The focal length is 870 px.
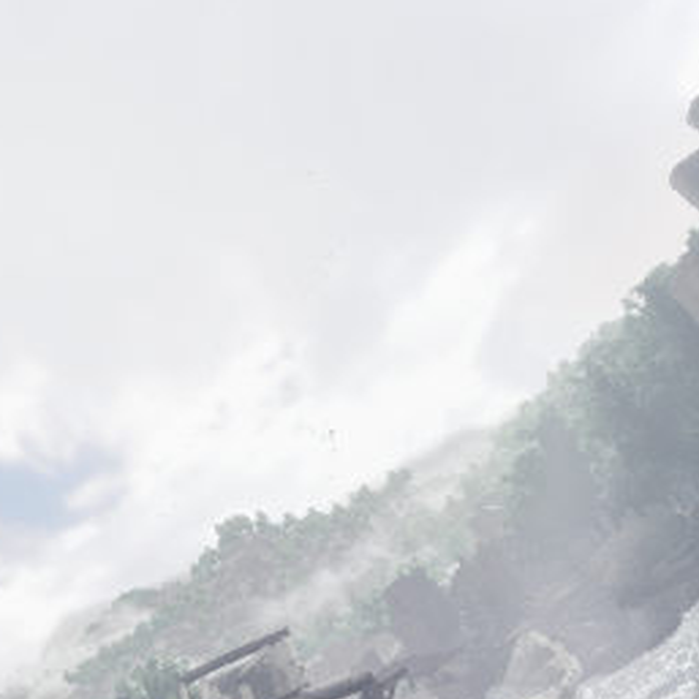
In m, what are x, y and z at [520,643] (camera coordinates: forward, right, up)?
(58.13, 9.55, -17.59)

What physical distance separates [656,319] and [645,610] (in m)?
22.2

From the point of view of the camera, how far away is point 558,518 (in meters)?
74.0

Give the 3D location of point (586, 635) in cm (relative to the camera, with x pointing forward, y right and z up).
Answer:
(6630, 1515, -1920)

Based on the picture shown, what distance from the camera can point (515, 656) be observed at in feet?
195

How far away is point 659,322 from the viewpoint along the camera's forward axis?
4508 centimetres

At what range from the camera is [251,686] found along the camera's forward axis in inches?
1371

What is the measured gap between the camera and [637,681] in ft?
148

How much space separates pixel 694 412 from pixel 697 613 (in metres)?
9.71

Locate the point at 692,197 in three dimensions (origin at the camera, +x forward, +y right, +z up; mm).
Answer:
(32546, 11260, 5443)

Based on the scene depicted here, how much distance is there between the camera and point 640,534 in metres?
62.4

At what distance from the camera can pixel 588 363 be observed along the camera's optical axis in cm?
5550

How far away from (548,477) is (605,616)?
1207 cm

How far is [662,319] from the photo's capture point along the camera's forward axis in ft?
149

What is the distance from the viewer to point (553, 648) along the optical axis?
56.5 meters
